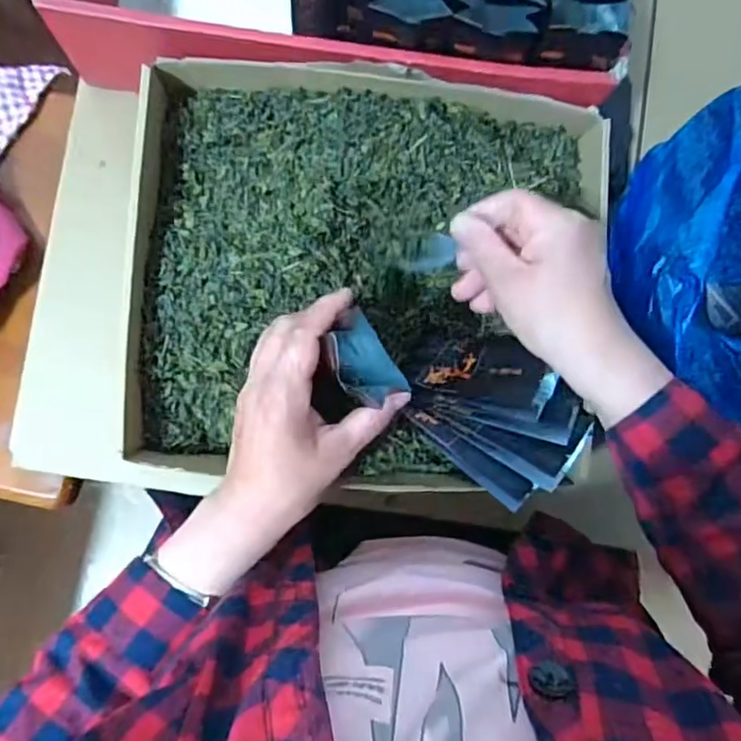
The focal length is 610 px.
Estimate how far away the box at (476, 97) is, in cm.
43.7
